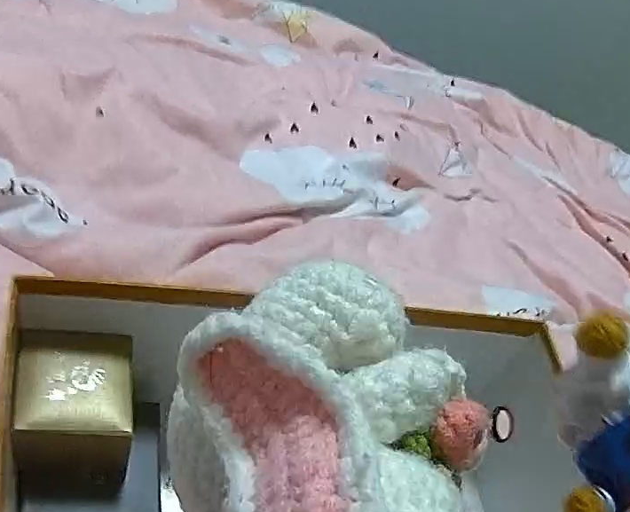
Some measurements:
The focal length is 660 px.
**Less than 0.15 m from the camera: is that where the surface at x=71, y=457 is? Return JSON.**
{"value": false}

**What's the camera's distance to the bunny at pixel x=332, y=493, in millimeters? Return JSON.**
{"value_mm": 102}

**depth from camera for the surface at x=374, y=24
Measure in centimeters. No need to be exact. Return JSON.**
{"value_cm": 209}

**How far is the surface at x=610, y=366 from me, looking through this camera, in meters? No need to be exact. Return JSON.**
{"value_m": 0.19}

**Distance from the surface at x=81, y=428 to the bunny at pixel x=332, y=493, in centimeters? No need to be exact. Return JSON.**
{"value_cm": 22}

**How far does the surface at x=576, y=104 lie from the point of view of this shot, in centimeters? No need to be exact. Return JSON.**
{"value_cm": 237}

